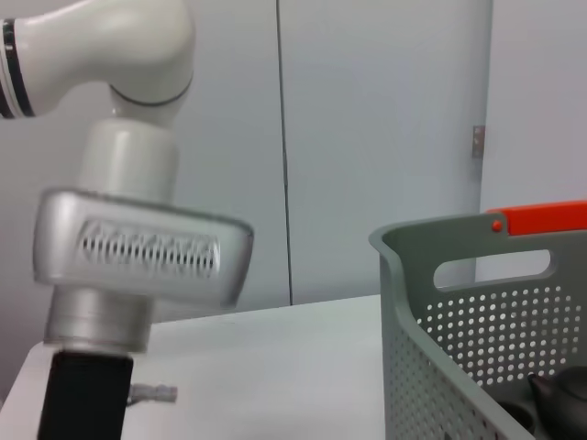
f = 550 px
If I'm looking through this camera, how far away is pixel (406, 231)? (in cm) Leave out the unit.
43.5
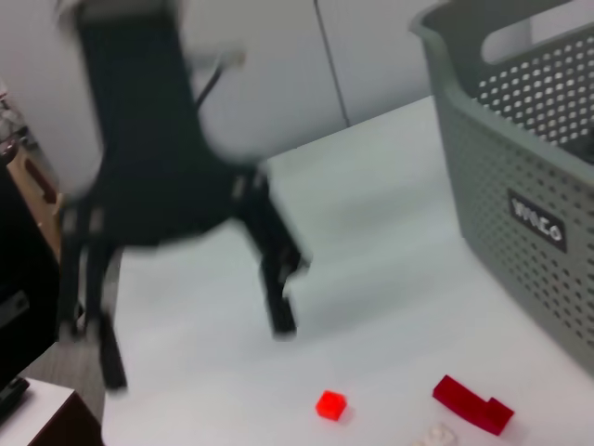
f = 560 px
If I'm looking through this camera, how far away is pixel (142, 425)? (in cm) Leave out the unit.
44.0
